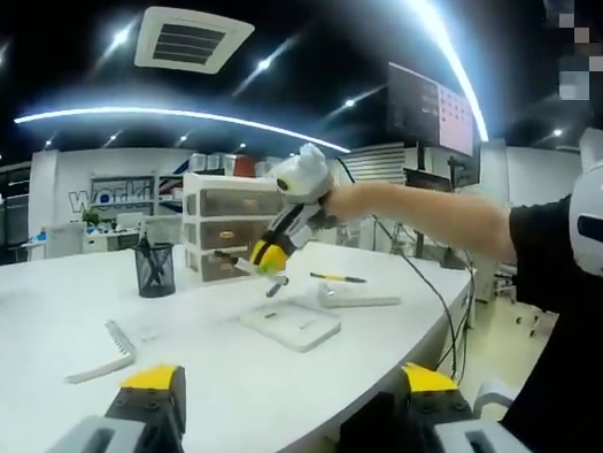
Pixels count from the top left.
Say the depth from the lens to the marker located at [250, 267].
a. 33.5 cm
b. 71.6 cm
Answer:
a
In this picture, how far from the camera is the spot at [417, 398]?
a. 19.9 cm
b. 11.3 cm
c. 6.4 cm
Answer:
c
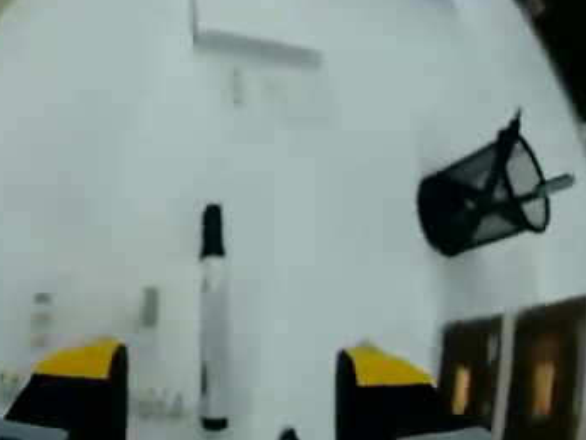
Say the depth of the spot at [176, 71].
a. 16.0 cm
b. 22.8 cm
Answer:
b
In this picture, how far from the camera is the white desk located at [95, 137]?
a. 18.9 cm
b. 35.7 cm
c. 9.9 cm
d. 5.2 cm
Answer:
a
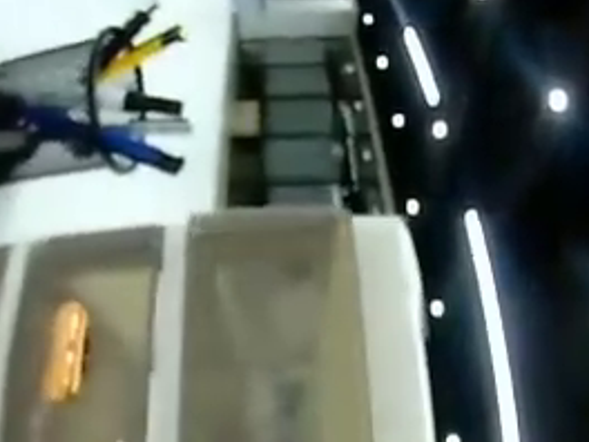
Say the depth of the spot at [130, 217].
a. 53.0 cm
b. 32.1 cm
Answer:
a
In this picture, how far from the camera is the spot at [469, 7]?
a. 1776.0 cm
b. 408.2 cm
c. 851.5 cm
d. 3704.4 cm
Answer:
b
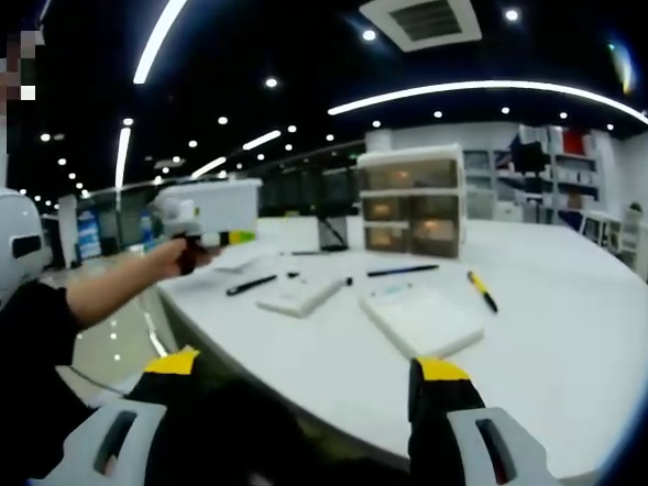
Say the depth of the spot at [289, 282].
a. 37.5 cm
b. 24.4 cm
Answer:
a
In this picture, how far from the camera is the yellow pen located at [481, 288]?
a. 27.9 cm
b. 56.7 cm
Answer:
a
